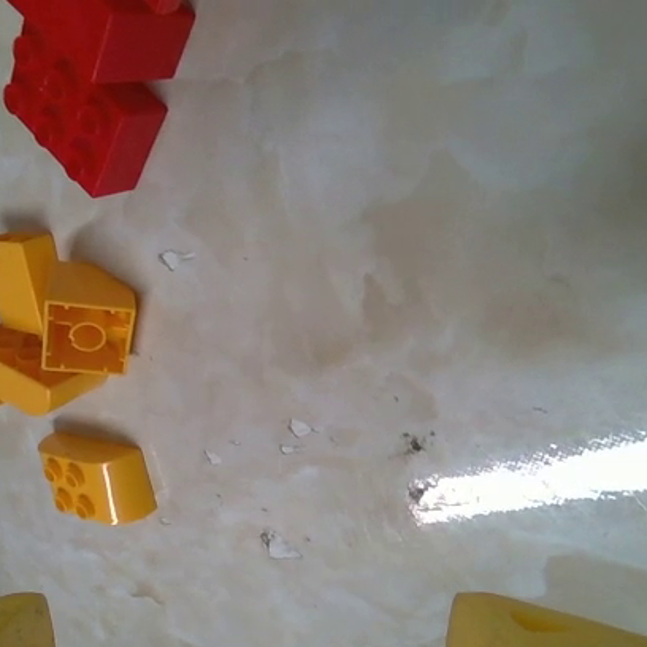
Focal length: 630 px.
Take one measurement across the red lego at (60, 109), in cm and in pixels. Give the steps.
True span ≈ 5.0 cm
Edges: (9, 82), (148, 156)
Apparent span = √((148 − 9)² + (156 − 82)²) = 157 px
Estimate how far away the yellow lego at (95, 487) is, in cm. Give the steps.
True span ≈ 3.5 cm
Edges: (91, 518), (103, 440)
Apparent span = √((103 − 91)² + (518 − 440)²) = 79 px
Depth = focal length × true span / apparent span = 630 × 3.5 / 79 = 27.9 cm
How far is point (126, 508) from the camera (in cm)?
27.3
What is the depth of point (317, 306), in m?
0.187
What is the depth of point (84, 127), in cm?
18.5
